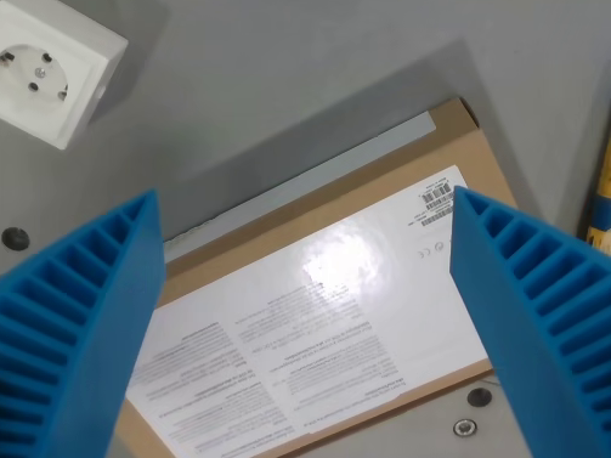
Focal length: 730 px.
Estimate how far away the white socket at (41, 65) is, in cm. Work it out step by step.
True span ≈ 7.3 cm
Edges: (11, 124), (71, 9)
Span in pixels = √((71 − 11)² + (124 − 9)²) = 130 px
Depth = focal length × true span ÷ span in pixels = 730 × 7.3 ÷ 130 = 41.0 cm
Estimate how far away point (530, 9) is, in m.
0.426
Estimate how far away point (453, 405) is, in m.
0.551
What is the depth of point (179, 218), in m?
0.482
